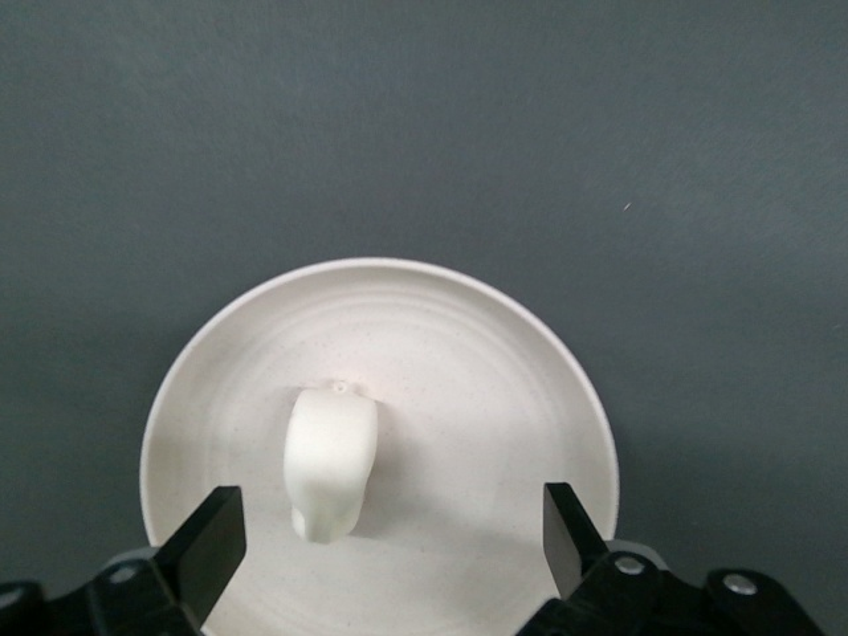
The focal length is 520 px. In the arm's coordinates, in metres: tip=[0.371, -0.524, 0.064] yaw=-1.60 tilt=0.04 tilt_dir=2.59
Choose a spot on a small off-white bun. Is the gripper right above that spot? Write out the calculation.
Small off-white bun: pixel (333, 459)
Going straight down, the gripper lands at: (408, 443)
Error right in the image ≈ -0.029 m
Error up in the image ≈ 0.003 m
Image right, in the arm's axes = (cos(yaw), sin(yaw)) = (cos(-1.60), sin(-1.60)) = (-0.029, -1.000)
Image up, in the arm's axes = (-sin(yaw), cos(yaw)) = (1.000, -0.029)
Move = error right · image right + error up · image up = -0.029 · (-0.029, -1.000) + 0.003 · (1.000, -0.029) = (0.004, 0.029) m
Goal = tip + move = (0.371, -0.524) + (0.004, 0.029) = (0.375, -0.495) m
Distance to move = √(0.004² + 0.029²) = 0.029 m
Lined up (within 0.02 m)? 0.029 ≥ 0.02, so no
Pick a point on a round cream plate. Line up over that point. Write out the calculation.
Round cream plate: pixel (477, 384)
Going straight down, the gripper lands at: (408, 443)
Error right in the image ≈ 0.030 m
Error up in the image ≈ 0.027 m
Image right, in the arm's axes = (cos(yaw), sin(yaw)) = (cos(-1.60), sin(-1.60)) = (-0.029, -1.000)
Image up, in the arm's axes = (-sin(yaw), cos(yaw)) = (1.000, -0.029)
Move = error right · image right + error up · image up = 0.030 · (-0.029, -1.000) + 0.027 · (1.000, -0.029) = (0.026, -0.031) m
Goal = tip + move = (0.371, -0.524) + (0.026, -0.031) = (0.397, -0.555) m
Distance to move = √(0.026² + (-0.031)²) = 0.040 m
Lined up already (within 0.02 m)? 0.040 ≥ 0.02, so no
